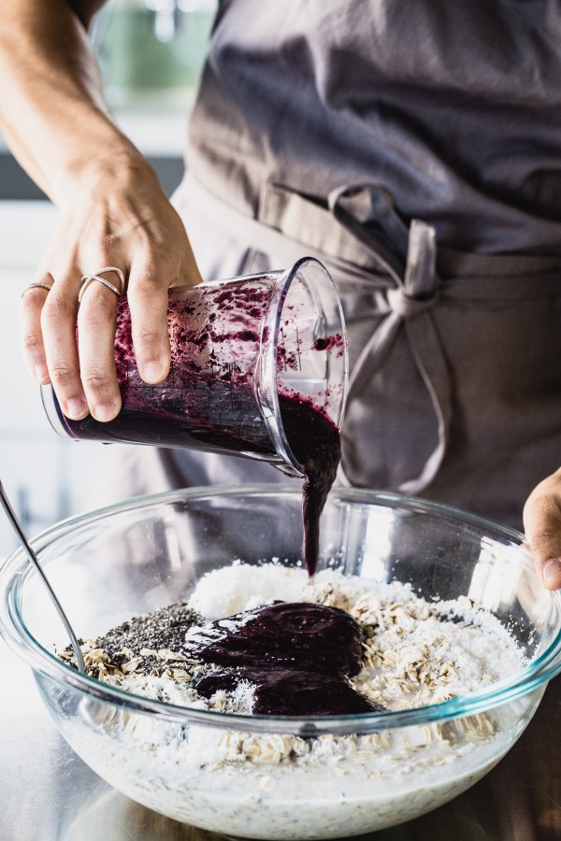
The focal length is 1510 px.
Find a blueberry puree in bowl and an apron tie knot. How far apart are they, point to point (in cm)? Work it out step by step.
Blueberry puree in bowl: pixel (283, 658), depth ~ 80.3 cm
Apron tie knot: pixel (409, 302), depth ~ 100.6 cm
Gap in the image plane ~ 22.2 cm
Depth gap = 100.6 - 80.3 = 20.3 cm
Straight-line distance = sqrt(gap in the image plane**2 + depth gap**2) = sqrt(22.2**2 + 20.3**2) = 30.1 cm
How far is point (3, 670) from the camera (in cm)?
87.8
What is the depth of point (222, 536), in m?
0.951
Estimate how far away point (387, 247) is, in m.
1.026
